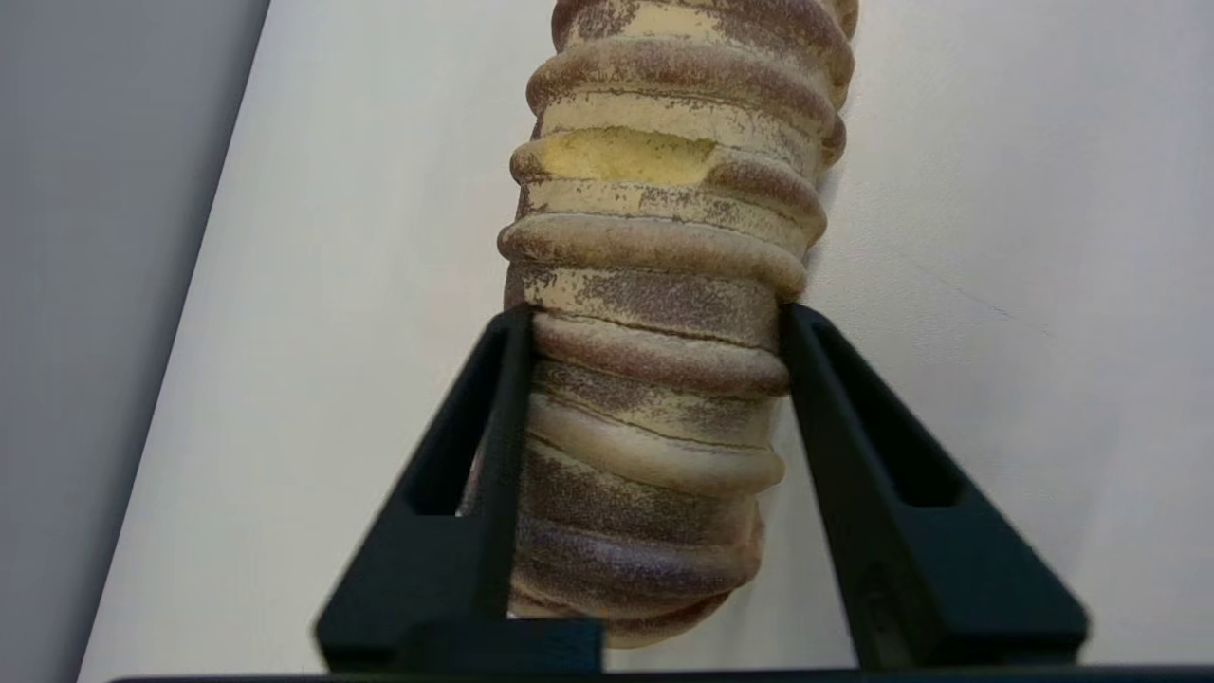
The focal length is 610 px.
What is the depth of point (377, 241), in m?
0.179
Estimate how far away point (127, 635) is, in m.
0.201
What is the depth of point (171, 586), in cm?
19.6
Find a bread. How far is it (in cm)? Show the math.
Pixel: (689, 88)
Endpoints: (507, 281), (775, 331)
Apparent size = √((775 - 507)² + (331 - 281)²) = 273 px
Actual size ≈ 5.4 cm
Distance from the camera = focal length × actual size / apparent size = 610 × 5.4 / 273 = 12.1 cm
